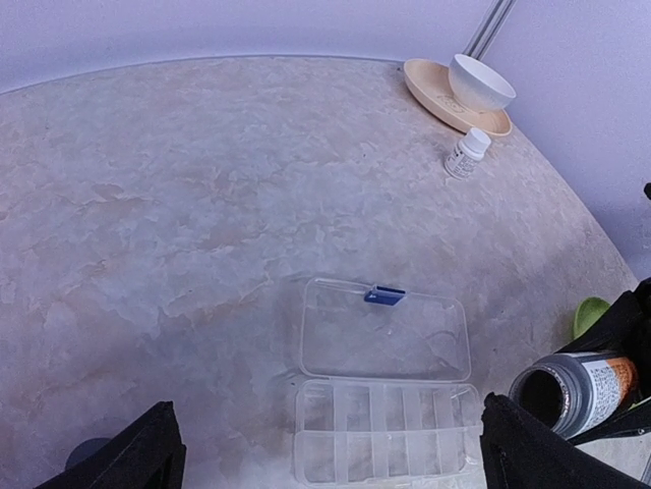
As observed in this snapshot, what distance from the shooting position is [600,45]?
453mm

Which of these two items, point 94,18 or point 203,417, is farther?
point 94,18

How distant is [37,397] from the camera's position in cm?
15.2

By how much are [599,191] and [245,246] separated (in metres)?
0.657

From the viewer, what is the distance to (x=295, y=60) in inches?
18.00

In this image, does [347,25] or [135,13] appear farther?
[347,25]

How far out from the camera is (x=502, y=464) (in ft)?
0.258

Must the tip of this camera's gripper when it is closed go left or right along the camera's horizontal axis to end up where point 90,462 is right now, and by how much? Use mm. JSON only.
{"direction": "left", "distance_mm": 54}

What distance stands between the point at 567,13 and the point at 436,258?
0.607 metres

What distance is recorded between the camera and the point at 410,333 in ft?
0.856

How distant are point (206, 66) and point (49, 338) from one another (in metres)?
0.352

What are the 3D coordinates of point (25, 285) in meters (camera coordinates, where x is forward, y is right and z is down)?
(0.185, -0.206, 0.028)

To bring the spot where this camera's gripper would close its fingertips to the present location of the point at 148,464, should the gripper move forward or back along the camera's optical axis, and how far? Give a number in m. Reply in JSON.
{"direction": "back", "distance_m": 0.021}

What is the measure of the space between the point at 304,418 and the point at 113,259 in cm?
16.7

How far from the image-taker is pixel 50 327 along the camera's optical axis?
0.178 m

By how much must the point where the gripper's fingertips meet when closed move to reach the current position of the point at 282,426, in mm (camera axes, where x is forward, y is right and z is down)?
(102, -28, 58)

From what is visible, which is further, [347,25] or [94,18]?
[347,25]

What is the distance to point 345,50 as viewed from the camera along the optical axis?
0.545 m

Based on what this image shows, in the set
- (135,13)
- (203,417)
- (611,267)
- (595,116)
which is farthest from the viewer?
(595,116)

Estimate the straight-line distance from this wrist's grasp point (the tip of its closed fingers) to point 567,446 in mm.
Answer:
64

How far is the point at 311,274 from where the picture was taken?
10.46 inches

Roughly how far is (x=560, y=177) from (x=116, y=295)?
2.161 ft

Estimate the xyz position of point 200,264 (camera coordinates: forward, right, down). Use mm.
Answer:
(241, -88, 14)

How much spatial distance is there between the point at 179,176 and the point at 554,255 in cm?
42.9

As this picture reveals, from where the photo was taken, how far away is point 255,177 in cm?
30.4

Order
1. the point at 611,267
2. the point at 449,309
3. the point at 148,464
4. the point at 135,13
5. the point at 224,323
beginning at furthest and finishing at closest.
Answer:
the point at 611,267, the point at 135,13, the point at 449,309, the point at 224,323, the point at 148,464

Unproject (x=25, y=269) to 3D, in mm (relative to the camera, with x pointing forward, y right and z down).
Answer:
(191, -212, 17)
